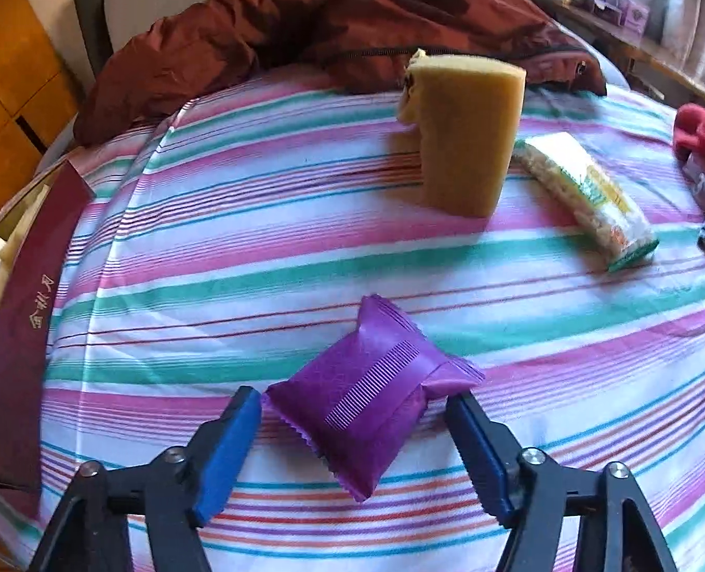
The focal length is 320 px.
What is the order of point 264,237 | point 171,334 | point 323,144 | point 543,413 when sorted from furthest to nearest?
point 323,144, point 264,237, point 171,334, point 543,413

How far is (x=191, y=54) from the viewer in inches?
8.90

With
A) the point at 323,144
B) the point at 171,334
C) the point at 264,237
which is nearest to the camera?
the point at 171,334

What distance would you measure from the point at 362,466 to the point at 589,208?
6.85 inches

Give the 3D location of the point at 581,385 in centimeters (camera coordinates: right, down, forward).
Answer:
(10.4, 4.3, 11.2)

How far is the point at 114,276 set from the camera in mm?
170

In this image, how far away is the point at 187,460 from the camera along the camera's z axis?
66 mm

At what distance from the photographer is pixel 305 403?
9.8 centimetres

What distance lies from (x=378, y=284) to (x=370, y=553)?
4.64 inches

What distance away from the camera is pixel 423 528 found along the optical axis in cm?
9.4

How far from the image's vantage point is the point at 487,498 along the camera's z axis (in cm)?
6.6

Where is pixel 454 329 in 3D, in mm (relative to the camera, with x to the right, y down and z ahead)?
(45, 19, 135)

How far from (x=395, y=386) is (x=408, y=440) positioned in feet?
0.11

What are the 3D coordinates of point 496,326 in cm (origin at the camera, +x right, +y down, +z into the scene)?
(6.5, 1.8, 13.3)

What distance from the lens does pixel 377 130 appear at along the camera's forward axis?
0.678 ft

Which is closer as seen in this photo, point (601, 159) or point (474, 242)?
point (474, 242)

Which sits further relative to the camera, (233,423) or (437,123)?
(437,123)

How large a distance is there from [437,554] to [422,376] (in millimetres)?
75

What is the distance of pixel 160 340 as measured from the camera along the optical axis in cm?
14.5

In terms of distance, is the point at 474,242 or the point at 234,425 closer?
the point at 234,425

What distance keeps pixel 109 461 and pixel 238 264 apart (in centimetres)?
13.3

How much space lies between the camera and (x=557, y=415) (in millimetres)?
108

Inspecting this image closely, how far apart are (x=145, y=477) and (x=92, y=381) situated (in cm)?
12.6
